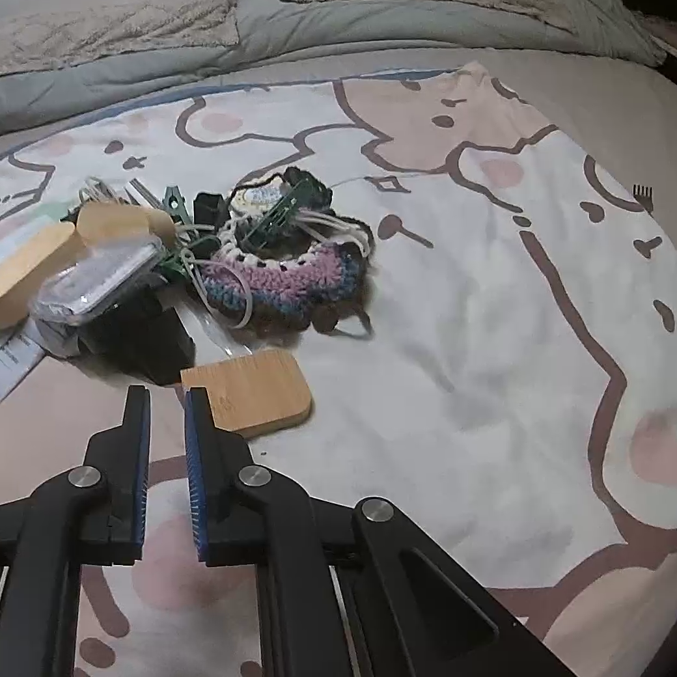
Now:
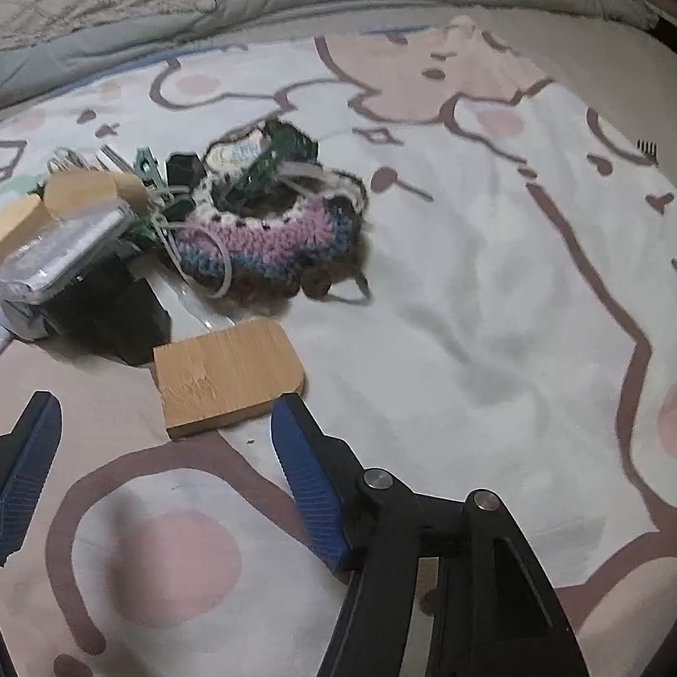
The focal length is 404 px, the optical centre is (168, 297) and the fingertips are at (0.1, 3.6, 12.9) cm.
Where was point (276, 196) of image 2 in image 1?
[294, 239]
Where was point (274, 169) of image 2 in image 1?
[292, 215]
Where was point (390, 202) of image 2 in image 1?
[394, 247]
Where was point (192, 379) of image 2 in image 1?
[214, 398]
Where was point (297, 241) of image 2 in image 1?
[310, 281]
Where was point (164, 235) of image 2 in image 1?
[191, 270]
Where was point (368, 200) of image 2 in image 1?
[374, 246]
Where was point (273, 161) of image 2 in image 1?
[292, 207]
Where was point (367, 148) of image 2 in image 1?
[377, 195]
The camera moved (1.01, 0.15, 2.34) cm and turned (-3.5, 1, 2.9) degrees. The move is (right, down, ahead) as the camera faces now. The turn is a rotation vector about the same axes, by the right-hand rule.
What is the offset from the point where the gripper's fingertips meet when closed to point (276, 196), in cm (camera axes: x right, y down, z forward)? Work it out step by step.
Match in image 1: (294, 239)
Lens distortion: too large to triangulate
Estimated depth ≈ 19.4 cm
Right of the camera ≈ 5.5 cm
Down from the camera ≈ -5.1 cm
From the fingertips = (right, down, depth) - fingertips = (5.5, -5.1, 19.4) - (0.1, 3.6, 12.9) = (5.4, -8.7, 6.5) cm
If I closed now, would that point be between the fingertips? no
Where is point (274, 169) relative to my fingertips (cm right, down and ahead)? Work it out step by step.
Match in image 1: (292, 215)
Lens distortion: too large to triangulate
Estimated depth ≈ 18.8 cm
Right of the camera ≈ 5.3 cm
Down from the camera ≈ -6.4 cm
From the fingertips = (right, down, depth) - fingertips = (5.3, -6.4, 18.8) - (0.1, 3.6, 12.9) = (5.2, -10.0, 5.9) cm
If I closed now, would that point be between the fingertips? no
